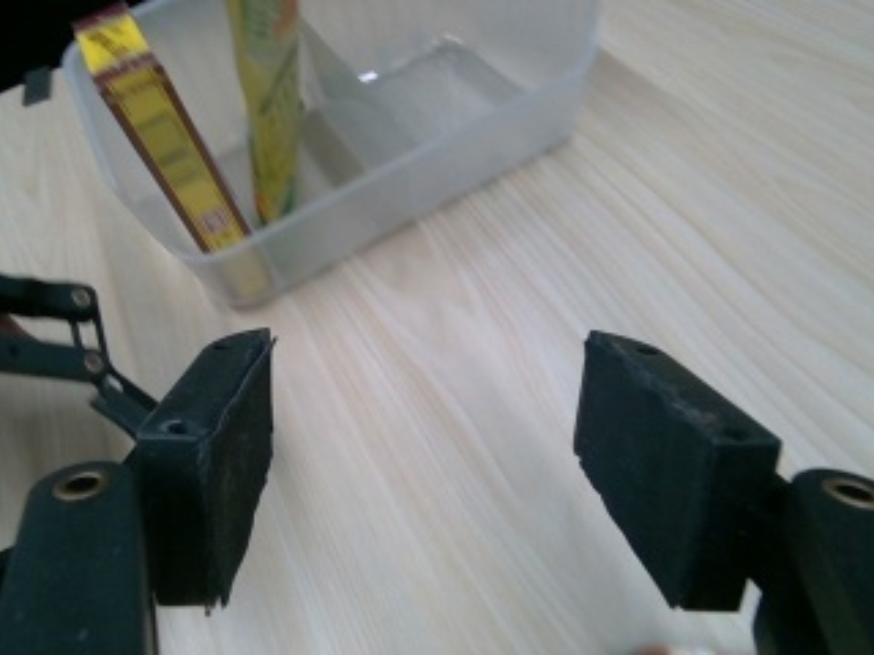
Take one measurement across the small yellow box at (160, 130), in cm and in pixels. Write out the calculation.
True span ≈ 2.2 cm
Edge pixels: (134, 144), (187, 116)
Span in pixels = sqrt((187 - 134)^2 + (144 - 116)^2) = 60 px
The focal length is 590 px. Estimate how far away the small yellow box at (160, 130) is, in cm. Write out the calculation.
Distance from the camera = focal length * true span / span in pixels = 590 * 2.2 / 60 = 21.6 cm
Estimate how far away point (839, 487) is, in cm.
6.4
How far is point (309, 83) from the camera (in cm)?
36.6
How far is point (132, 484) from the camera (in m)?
0.066
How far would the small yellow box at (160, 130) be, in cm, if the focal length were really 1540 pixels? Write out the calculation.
Distance from the camera = focal length * true span / span in pixels = 1540 * 2.2 / 60 = 56.5 cm
